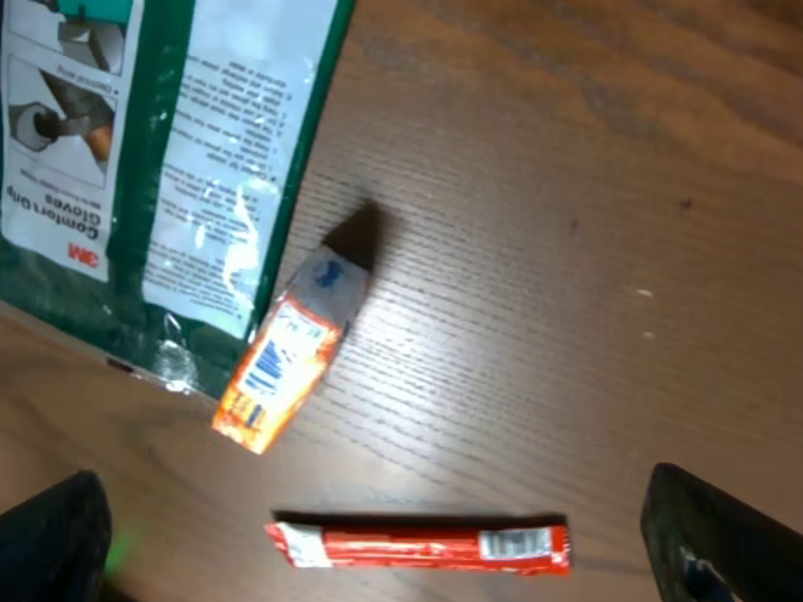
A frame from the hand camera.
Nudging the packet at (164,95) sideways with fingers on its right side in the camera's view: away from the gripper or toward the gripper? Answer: away from the gripper
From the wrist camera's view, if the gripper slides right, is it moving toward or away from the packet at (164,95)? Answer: away from
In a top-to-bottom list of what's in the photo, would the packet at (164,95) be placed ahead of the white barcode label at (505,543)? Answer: yes
